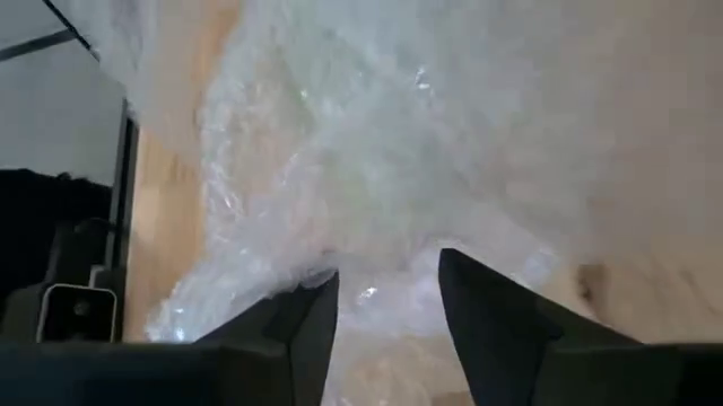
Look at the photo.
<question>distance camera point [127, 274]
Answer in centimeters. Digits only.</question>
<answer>24.9</answer>
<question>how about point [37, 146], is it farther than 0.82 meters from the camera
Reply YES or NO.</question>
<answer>YES</answer>
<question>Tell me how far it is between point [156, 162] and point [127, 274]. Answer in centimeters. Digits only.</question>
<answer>8.4</answer>
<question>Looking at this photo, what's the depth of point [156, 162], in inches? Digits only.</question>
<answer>10.8</answer>
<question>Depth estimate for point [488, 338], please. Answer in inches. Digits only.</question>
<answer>2.9</answer>
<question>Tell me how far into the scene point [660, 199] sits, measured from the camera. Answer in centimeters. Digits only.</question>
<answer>18.7</answer>
